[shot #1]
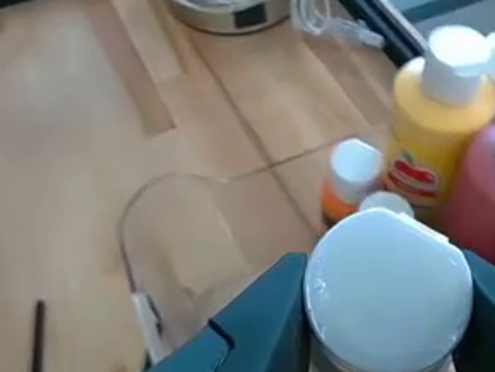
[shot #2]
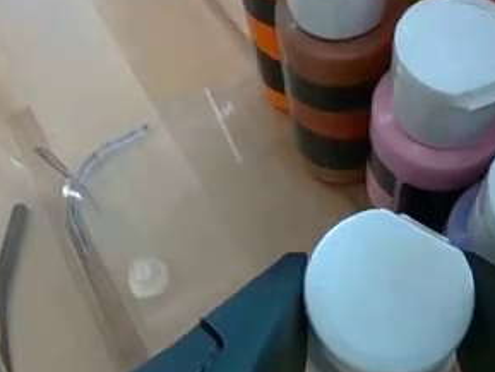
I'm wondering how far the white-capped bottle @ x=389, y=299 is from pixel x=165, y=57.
187 mm
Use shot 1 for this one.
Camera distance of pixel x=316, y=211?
377 mm
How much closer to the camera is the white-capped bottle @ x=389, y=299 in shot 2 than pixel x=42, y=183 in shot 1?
329 mm
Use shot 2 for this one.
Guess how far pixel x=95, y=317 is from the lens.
202 mm
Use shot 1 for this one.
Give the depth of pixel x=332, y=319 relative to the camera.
82 mm
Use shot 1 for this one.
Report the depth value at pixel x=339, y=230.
89 mm
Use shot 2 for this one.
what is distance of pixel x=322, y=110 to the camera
161 mm
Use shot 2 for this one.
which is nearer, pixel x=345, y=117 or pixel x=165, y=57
pixel x=345, y=117
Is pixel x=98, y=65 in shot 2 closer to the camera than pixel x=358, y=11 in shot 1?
yes
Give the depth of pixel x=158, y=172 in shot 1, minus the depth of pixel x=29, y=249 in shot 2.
192 mm
